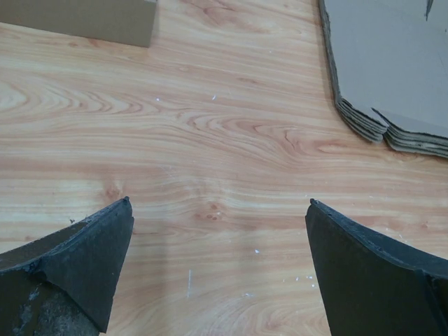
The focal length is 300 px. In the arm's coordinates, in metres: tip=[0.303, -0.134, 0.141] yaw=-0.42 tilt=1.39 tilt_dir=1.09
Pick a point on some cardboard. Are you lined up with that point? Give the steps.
Cardboard: at (110, 20)
Spot straight below the gripper: (171, 258)
Offset right in the picture ≈ -0.087 m
Offset up in the picture ≈ 0.220 m
Picture right, in the arm's axes = (cos(yaw), sin(yaw)) = (cos(-0.42), sin(-0.42)) = (0.913, -0.408)
Picture up, in the arm's axes = (-sin(yaw), cos(yaw)) = (0.408, 0.913)
Move = offset right * picture right + offset up * picture up = -0.087 * (0.913, -0.408) + 0.220 * (0.408, 0.913) = (0.010, 0.236) m
Target = tip + move = (0.303, -0.134) + (0.010, 0.236) = (0.313, 0.102) m
Length of the move = sqrt(0.010^2 + 0.236^2) = 0.236 m
Lined up (within 0.02 m)? 0.236 >= 0.02, so no
